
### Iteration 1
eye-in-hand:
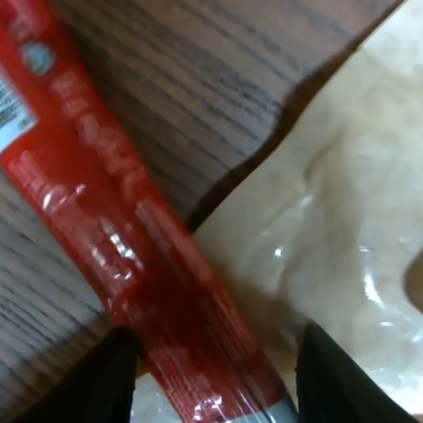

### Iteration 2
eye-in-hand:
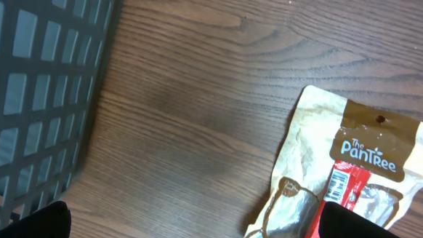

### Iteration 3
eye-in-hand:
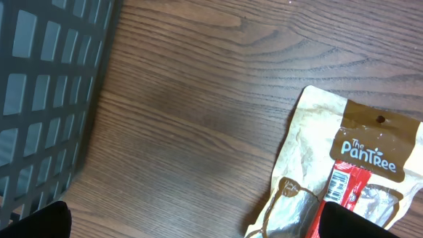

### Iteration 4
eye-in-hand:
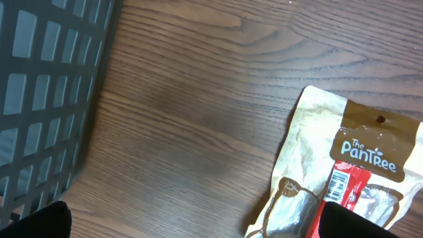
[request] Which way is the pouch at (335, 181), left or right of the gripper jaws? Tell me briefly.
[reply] The answer is right.
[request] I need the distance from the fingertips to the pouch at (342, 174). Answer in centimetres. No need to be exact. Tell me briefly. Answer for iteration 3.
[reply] Estimated at 20 cm.
